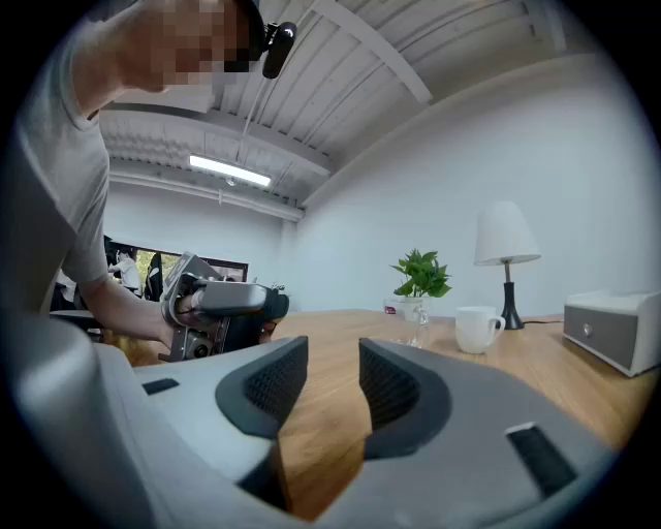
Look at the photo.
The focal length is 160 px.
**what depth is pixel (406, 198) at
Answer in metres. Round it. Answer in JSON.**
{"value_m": 1.34}

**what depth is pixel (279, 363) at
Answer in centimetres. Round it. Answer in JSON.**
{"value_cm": 7}

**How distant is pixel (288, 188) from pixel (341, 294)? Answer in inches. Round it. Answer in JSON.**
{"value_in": 106}

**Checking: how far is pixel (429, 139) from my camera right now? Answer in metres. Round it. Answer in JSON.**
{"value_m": 1.13}

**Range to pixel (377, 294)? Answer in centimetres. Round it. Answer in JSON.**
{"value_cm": 151}

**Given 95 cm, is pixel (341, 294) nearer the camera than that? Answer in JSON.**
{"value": false}

